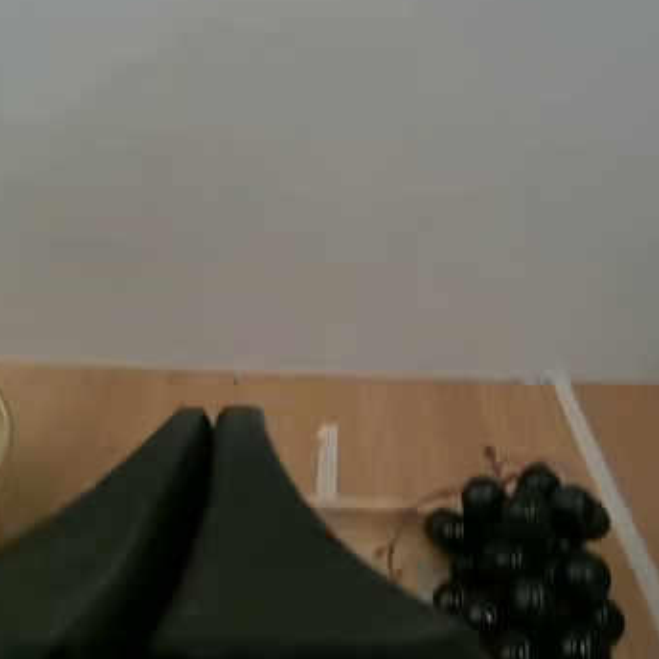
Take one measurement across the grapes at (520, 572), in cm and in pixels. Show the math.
Physical size: about 7.2 cm
Edge pixels: (441, 582), (607, 563)
Size in pixels = sqrt((607 - 441)^2 + (582 - 563)^2) = 167 px
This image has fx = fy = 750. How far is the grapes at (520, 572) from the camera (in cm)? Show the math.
Depth = focal length * physical size / size in pixels = 750 * 7.2 / 167 = 32.3 cm
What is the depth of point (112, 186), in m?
0.491
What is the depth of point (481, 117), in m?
0.455
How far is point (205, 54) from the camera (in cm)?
44.8
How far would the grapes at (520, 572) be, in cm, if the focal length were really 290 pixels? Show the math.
Depth = focal length * physical size / size in pixels = 290 * 7.2 / 167 = 12.5 cm
